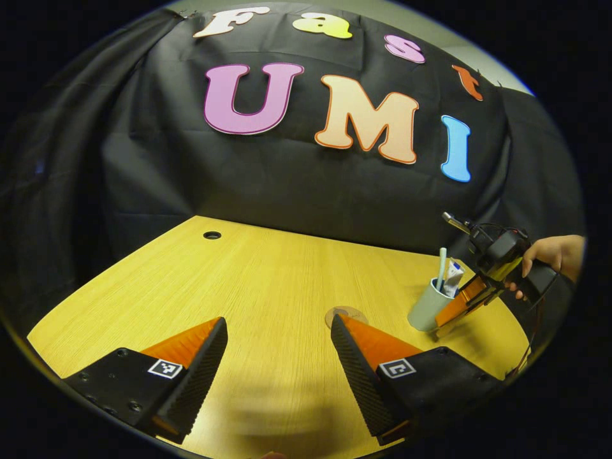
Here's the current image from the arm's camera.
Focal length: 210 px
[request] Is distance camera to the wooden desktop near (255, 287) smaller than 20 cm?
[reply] no
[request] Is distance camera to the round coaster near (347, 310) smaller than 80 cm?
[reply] yes
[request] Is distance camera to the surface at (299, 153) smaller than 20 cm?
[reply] no
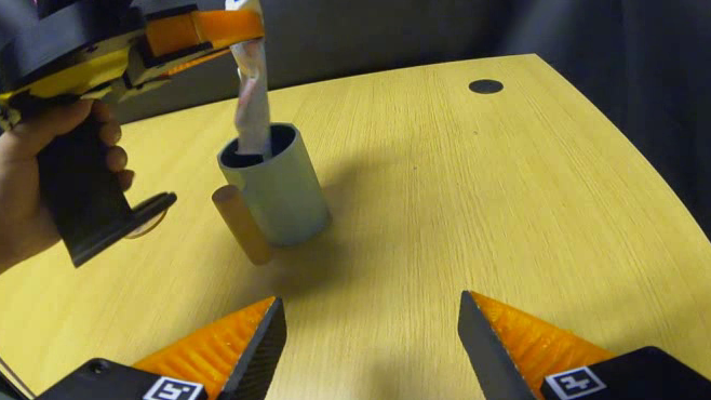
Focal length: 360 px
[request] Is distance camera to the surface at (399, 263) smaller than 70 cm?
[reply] yes
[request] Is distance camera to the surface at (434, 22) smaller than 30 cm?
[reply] no
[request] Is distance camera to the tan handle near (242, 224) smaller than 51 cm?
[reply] yes
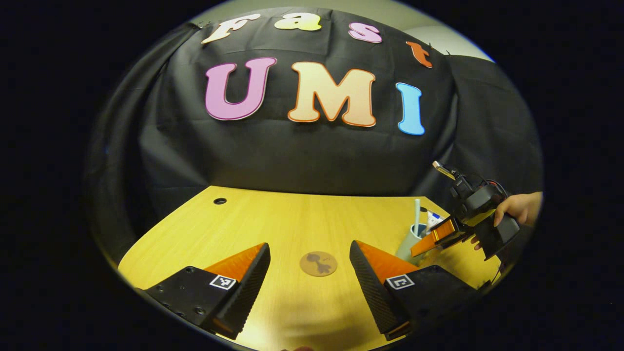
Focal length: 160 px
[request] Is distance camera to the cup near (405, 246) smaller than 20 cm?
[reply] no
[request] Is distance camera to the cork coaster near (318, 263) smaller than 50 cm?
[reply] yes
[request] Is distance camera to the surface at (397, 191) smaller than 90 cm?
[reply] yes
